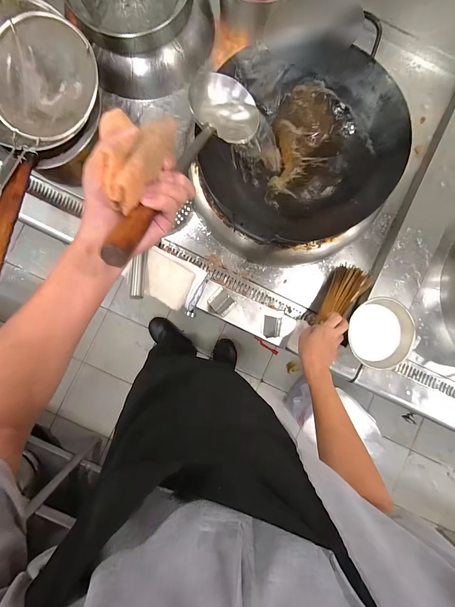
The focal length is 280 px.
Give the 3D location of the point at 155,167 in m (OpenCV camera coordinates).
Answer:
(-0.077, -0.146, 0.297)

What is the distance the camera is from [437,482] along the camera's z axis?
4.978 ft

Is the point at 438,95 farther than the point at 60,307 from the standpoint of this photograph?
Yes

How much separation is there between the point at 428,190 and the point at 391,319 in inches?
15.03

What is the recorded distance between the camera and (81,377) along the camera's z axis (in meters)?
1.50

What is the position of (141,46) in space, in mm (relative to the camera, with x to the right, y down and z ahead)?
(-217, -650, 702)

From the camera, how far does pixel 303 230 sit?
0.64m

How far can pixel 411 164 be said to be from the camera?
32.00 inches

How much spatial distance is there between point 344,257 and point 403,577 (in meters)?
0.72

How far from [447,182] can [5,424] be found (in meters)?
1.07

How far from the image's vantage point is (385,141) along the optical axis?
59.2 cm

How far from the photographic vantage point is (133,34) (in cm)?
67.2

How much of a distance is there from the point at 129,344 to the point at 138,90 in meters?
1.16

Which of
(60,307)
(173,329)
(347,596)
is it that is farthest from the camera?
(173,329)

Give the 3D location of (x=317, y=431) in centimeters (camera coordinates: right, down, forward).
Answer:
(17.1, 24.3, 52.7)

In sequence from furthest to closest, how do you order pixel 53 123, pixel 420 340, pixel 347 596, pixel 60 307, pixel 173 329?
pixel 173 329 → pixel 420 340 → pixel 53 123 → pixel 60 307 → pixel 347 596

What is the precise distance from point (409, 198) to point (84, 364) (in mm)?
1591

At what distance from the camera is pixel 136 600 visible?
0.15 metres

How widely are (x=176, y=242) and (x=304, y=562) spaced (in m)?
0.72

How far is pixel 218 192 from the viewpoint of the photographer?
24.91 inches

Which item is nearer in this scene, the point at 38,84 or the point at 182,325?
the point at 38,84

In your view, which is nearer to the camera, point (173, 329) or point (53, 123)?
point (53, 123)

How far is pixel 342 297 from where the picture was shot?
71.8cm
